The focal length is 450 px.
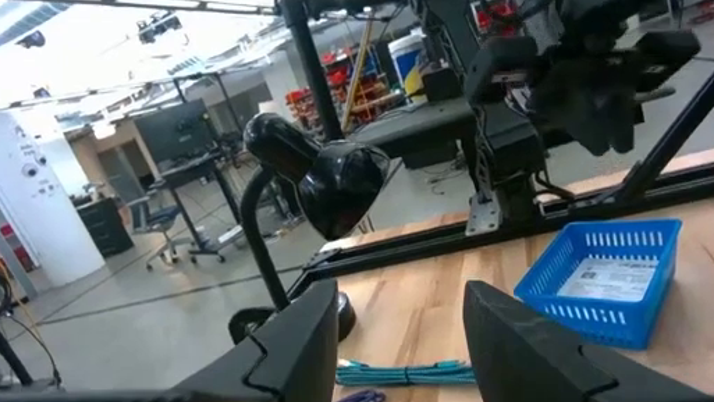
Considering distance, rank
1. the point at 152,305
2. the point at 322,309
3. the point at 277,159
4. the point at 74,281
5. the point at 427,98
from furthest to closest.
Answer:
the point at 74,281, the point at 152,305, the point at 427,98, the point at 277,159, the point at 322,309

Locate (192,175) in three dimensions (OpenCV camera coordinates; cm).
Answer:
(-147.2, -22.1, 406.9)

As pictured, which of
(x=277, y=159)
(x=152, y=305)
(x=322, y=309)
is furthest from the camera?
(x=152, y=305)

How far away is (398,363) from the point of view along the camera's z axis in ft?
1.525

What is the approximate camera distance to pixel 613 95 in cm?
35.4

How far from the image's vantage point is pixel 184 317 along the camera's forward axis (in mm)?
3219

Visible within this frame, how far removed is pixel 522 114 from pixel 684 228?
0.762 ft

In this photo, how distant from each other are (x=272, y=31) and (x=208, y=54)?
752 mm

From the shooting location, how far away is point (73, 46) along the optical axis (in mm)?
4720

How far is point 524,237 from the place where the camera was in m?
0.635

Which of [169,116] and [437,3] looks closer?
[437,3]

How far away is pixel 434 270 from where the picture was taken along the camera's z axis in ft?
2.093

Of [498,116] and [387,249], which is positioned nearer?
[498,116]

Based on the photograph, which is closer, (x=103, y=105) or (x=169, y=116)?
(x=169, y=116)

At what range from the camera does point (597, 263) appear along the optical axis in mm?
484

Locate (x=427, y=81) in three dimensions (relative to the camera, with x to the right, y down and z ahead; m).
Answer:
(0.202, -0.338, 1.295)

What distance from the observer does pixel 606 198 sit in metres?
0.606

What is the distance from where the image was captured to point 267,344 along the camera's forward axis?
0.071 metres

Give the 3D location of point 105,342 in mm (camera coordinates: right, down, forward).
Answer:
(-1875, 1058, 3307)

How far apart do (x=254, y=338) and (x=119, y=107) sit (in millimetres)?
5740

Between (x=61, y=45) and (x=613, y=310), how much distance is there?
5.657 metres

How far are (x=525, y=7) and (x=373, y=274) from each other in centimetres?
44.0

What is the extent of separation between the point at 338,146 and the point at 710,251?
0.407 metres
